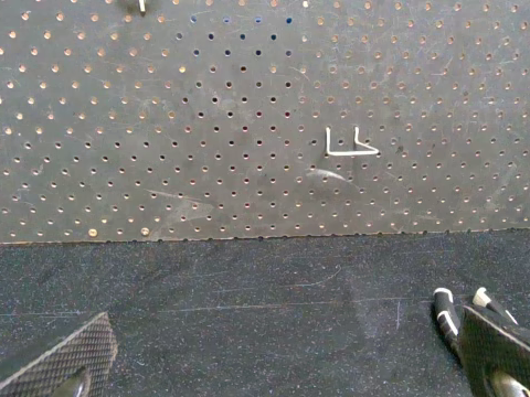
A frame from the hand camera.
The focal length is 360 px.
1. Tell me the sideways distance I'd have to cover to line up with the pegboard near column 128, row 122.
Left: 0.148 m
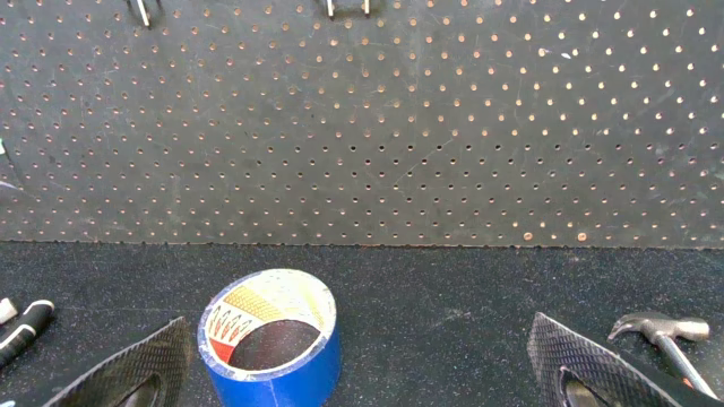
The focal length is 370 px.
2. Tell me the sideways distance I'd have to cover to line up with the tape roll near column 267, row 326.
Left: 0.077 m
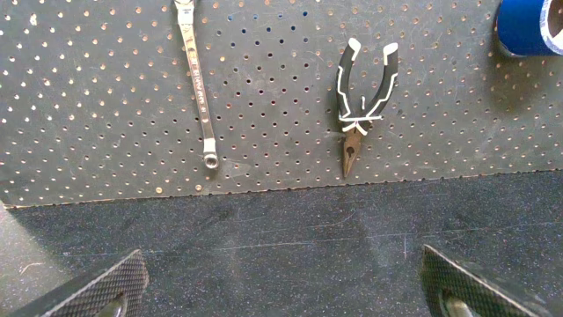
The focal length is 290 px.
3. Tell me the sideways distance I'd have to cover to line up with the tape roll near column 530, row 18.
Right: 0.229 m
